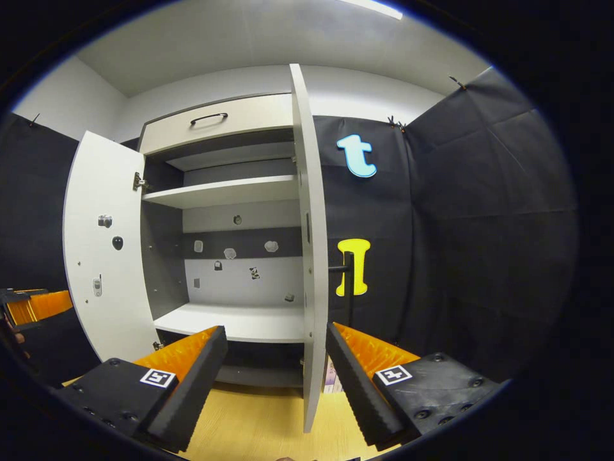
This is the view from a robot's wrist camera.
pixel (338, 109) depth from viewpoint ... 0.949 m.
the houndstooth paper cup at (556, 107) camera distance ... No houndstooth paper cup in this image.
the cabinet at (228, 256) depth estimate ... 0.732 m.
